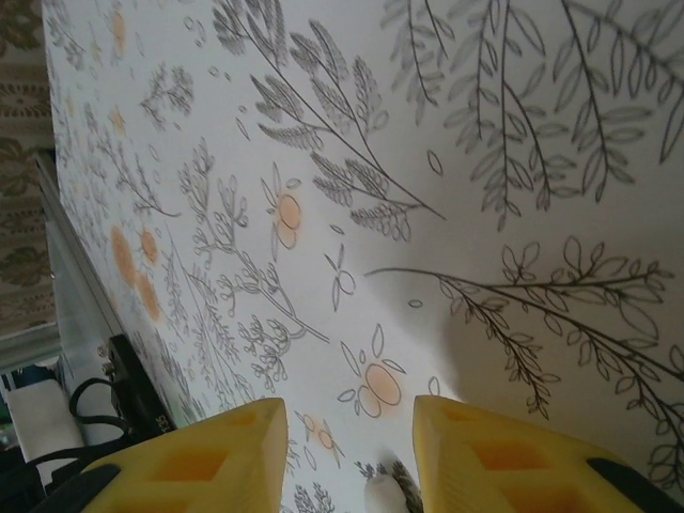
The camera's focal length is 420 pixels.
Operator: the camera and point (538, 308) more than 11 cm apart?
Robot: no
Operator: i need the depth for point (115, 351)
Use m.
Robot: Maybe 0.312 m.
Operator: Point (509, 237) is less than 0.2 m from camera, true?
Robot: yes
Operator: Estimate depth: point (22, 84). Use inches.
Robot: Depth: 14.1 in.
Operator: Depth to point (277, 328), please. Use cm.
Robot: Point (277, 328) sits about 15.1 cm away.
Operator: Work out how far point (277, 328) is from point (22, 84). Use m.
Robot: That's roughly 0.372 m.
